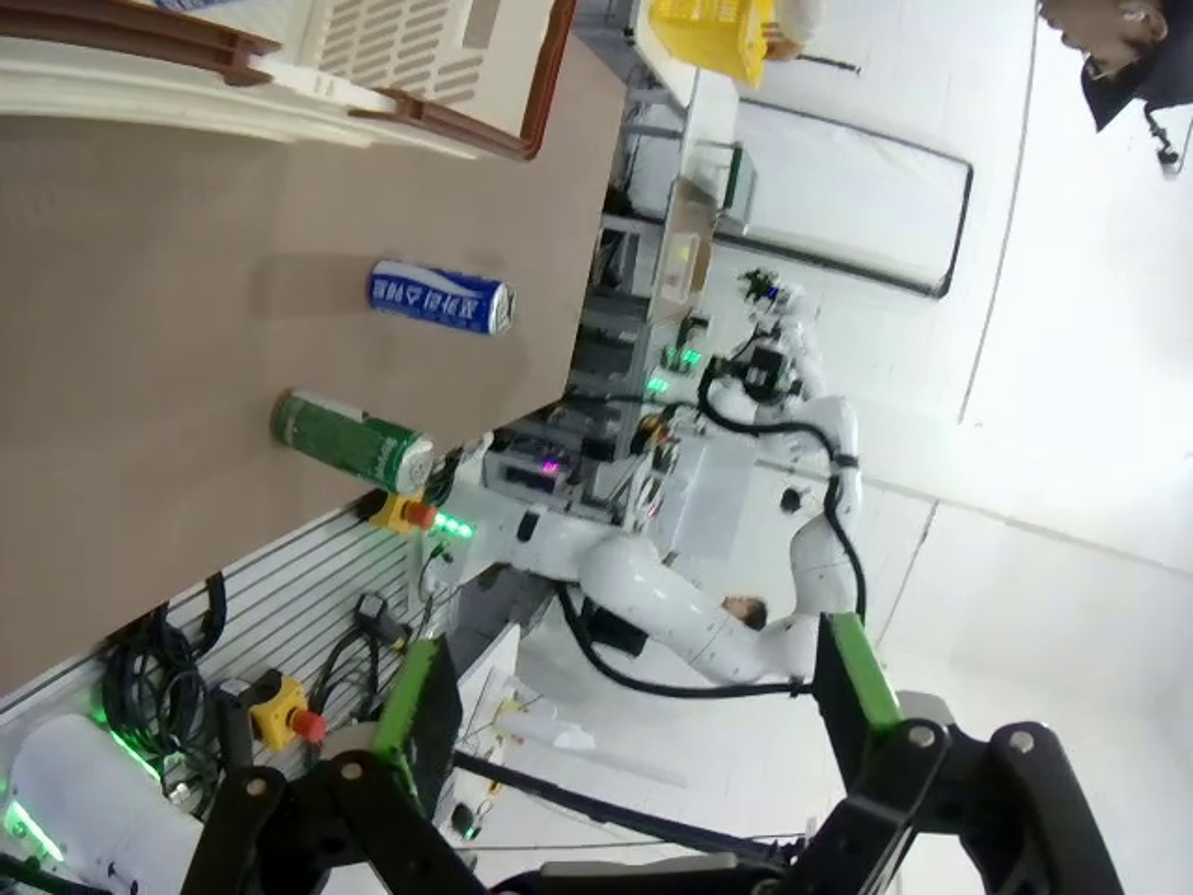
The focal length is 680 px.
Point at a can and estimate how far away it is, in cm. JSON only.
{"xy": [453, 299], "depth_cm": 57.0}
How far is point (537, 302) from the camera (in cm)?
100.8
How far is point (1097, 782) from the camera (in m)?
3.478
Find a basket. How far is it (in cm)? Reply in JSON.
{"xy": [714, 36], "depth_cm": 112.9}
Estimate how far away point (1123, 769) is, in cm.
355.0
